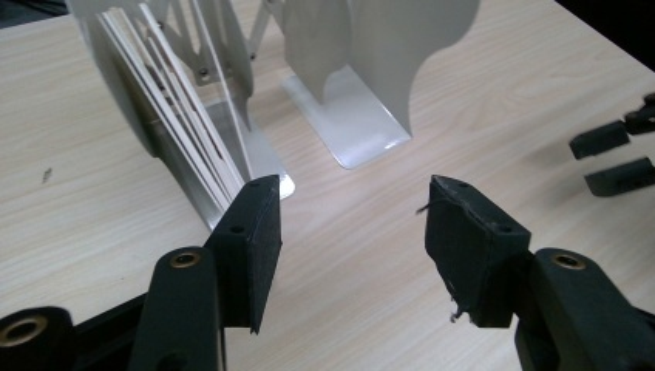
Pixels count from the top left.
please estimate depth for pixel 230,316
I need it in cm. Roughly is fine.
8
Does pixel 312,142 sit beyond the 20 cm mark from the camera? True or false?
true
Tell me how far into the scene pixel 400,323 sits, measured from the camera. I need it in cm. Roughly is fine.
26
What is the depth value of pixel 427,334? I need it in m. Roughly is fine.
0.26
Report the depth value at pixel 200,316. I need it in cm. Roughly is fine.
5
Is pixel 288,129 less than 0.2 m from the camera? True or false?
false
